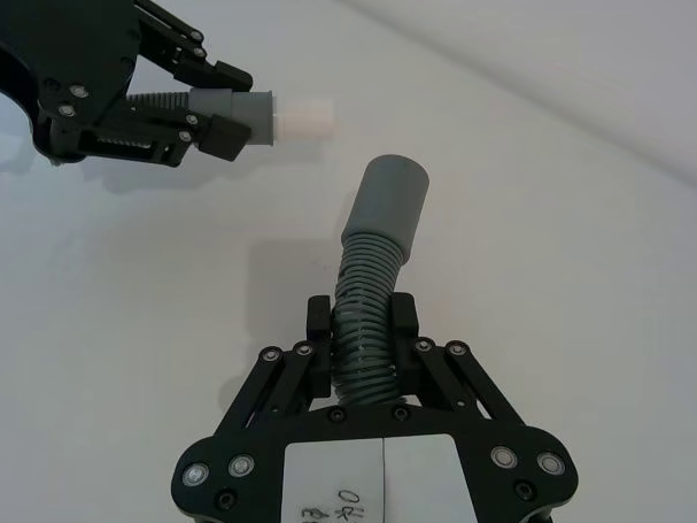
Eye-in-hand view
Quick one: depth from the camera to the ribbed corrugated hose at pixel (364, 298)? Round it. 16 cm
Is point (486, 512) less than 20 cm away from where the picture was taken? yes
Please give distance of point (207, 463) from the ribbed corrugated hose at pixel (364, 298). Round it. 8 cm
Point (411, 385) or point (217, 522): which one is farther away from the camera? point (411, 385)
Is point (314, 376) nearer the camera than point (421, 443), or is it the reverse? point (421, 443)
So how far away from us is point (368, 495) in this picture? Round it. 9 cm
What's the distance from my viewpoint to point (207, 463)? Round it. 10 cm
